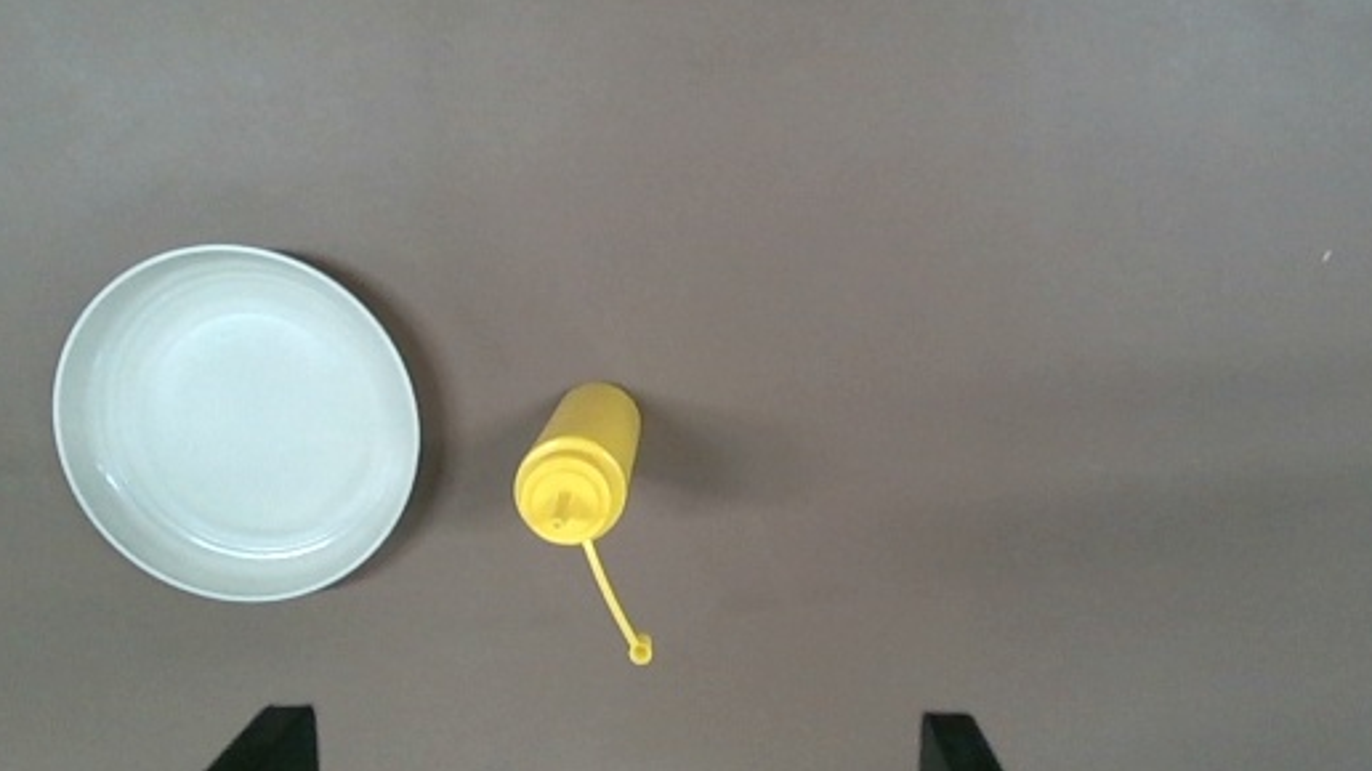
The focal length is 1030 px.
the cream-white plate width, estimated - 197 millimetres
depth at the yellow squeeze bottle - 430 millimetres
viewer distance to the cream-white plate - 571 millimetres
